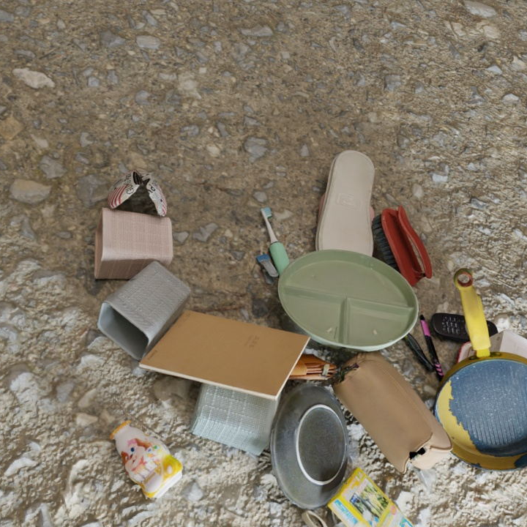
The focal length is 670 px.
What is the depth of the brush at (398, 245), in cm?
120.5
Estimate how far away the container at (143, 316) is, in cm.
102.0
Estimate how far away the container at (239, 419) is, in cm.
98.1
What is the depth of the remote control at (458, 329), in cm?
121.4
